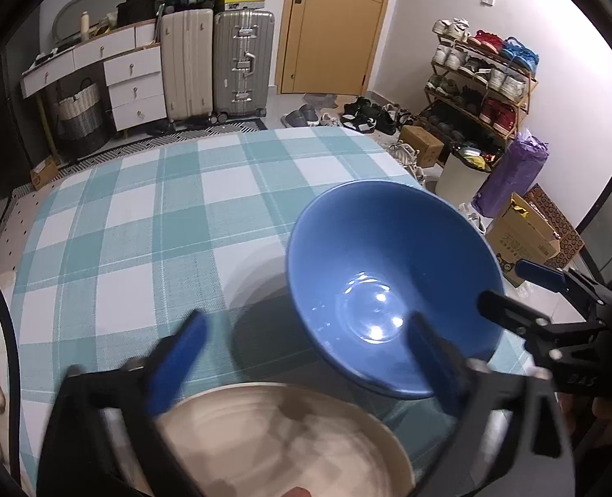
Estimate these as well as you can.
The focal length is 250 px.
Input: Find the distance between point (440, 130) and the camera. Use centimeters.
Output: 156.1 cm
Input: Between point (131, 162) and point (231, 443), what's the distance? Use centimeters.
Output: 50.3 cm
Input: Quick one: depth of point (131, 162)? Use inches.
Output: 15.4 in
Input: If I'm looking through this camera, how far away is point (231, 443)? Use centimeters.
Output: 16.0 cm
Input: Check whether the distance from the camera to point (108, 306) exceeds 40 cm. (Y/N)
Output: N
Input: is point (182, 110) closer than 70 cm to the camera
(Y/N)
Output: N
